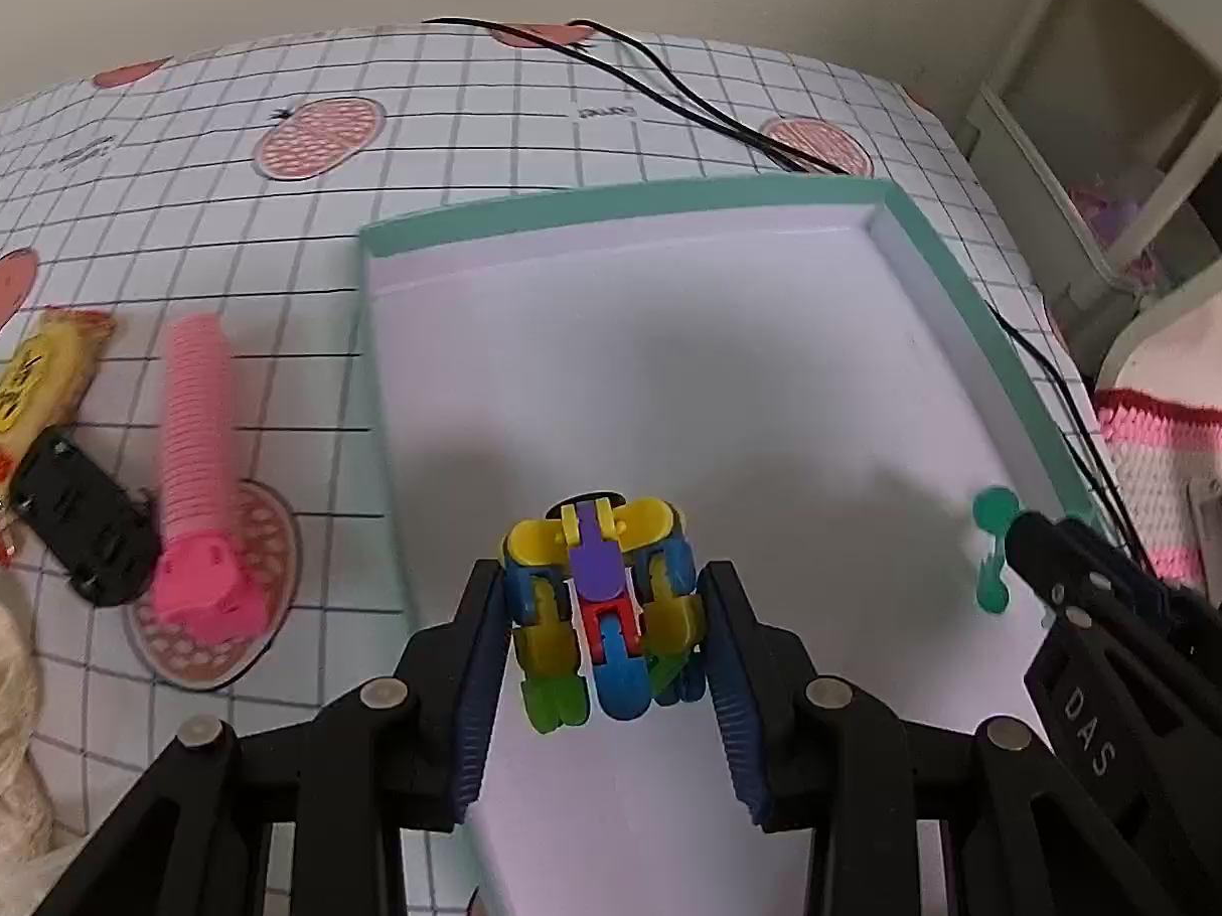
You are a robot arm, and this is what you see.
The real width of the multicoloured plastic block toy seen at 620,557 is roughly 3.3 cm.
The estimated distance from the multicoloured plastic block toy seen at 620,557 to the pink hair roller seen at 206,589 is 11.1 cm.
